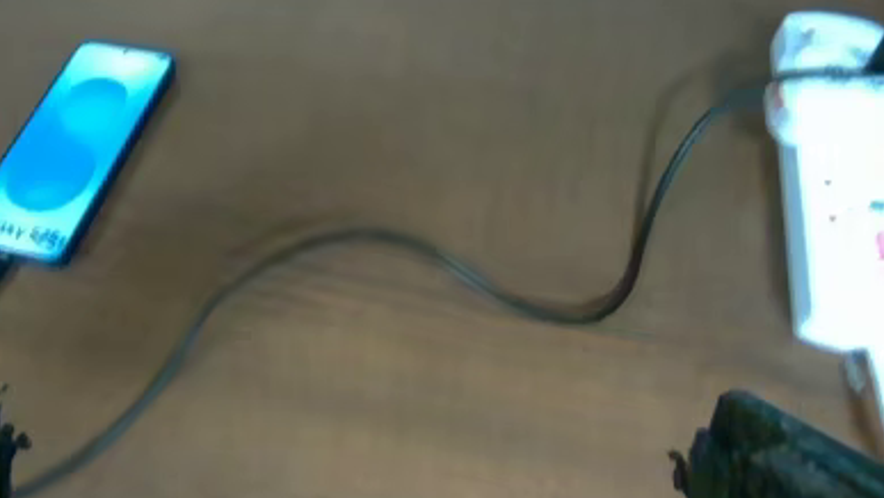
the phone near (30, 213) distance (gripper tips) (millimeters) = 385
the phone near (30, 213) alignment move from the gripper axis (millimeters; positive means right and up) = (-192, -141)
